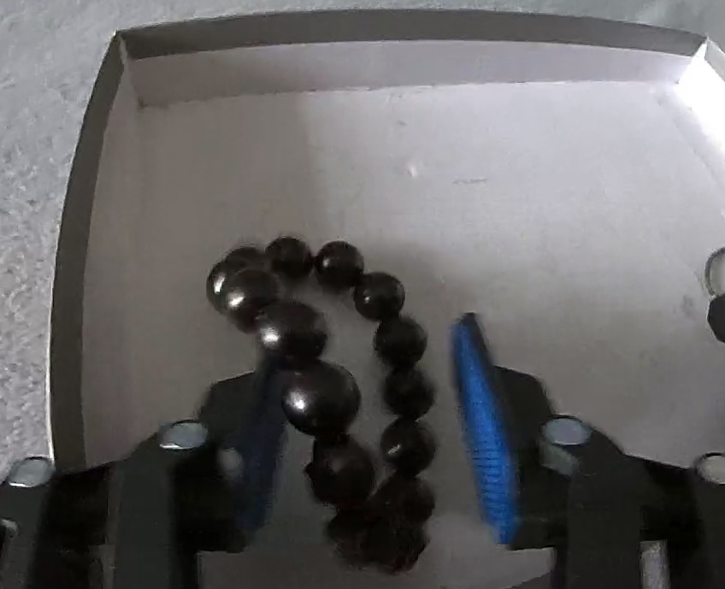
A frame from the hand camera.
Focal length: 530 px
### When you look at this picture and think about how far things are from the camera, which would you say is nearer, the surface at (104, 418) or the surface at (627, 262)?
the surface at (104, 418)

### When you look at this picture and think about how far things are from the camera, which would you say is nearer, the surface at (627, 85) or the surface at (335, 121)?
the surface at (335, 121)

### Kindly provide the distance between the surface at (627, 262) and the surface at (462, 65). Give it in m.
0.105 meters

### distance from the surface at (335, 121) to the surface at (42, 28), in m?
0.162 meters

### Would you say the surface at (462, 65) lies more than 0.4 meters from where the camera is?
nope

